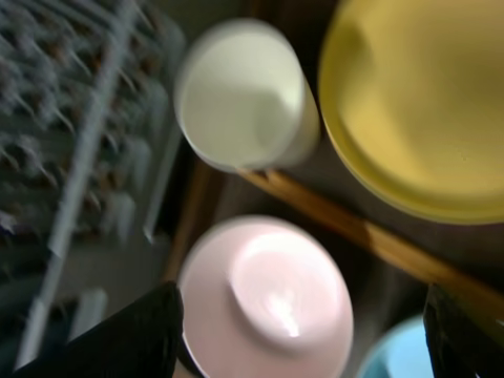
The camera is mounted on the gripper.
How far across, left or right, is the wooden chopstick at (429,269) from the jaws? Right 3.5 in
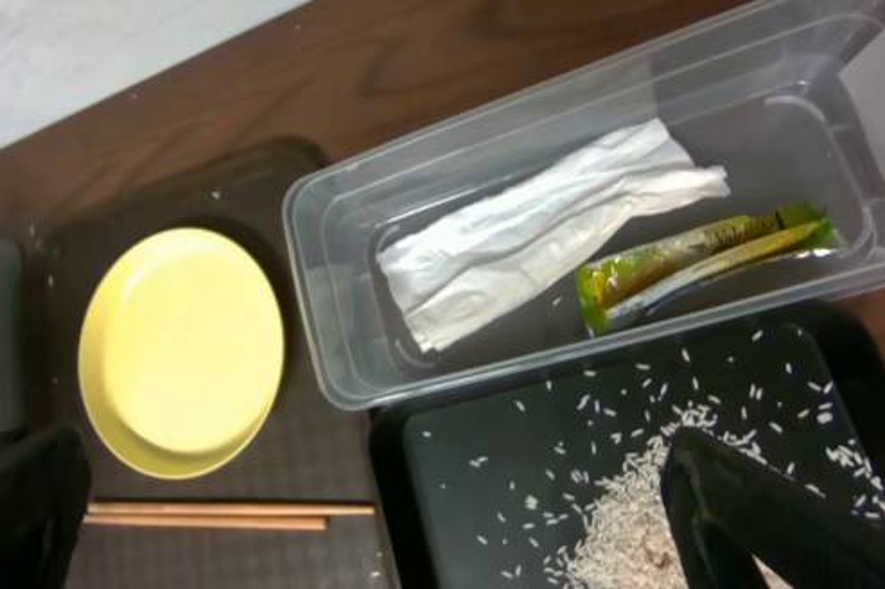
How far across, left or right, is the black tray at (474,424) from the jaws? Right 2.6 in
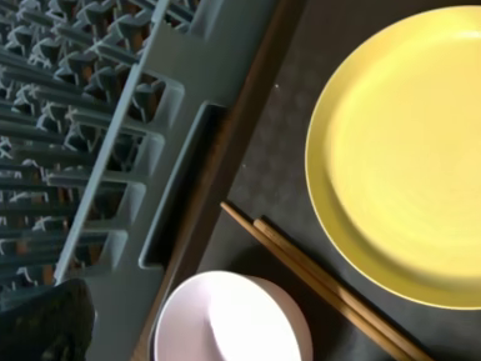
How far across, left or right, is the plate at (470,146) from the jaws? Right 4.6 in
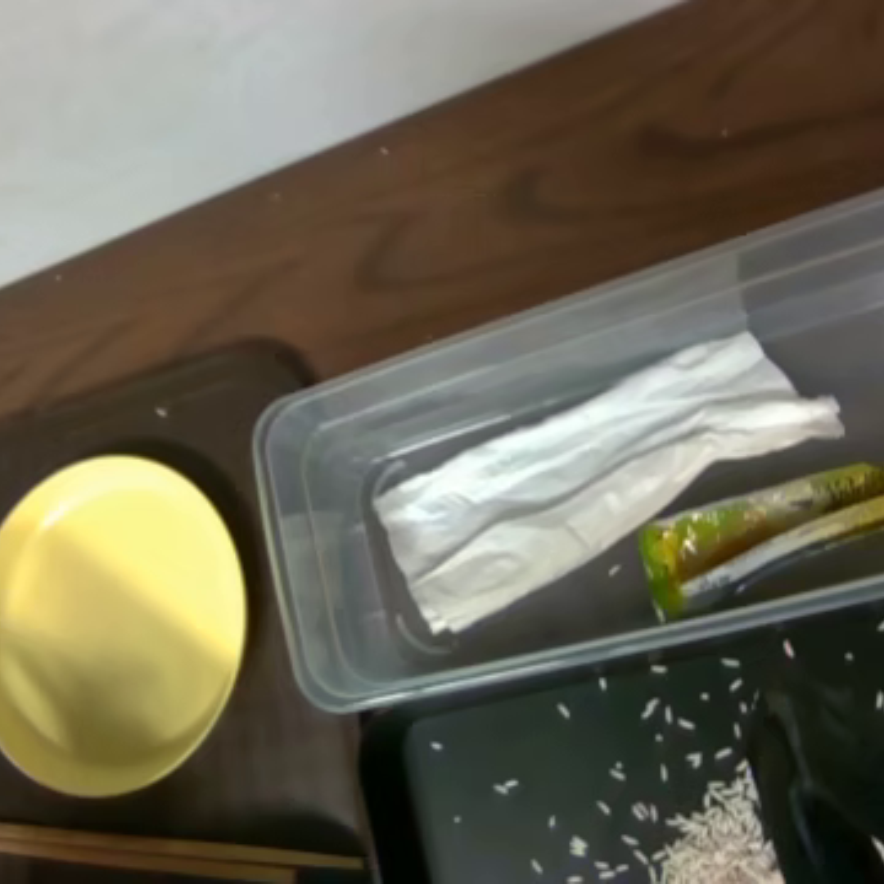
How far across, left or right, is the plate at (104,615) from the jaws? Left 5.6 in
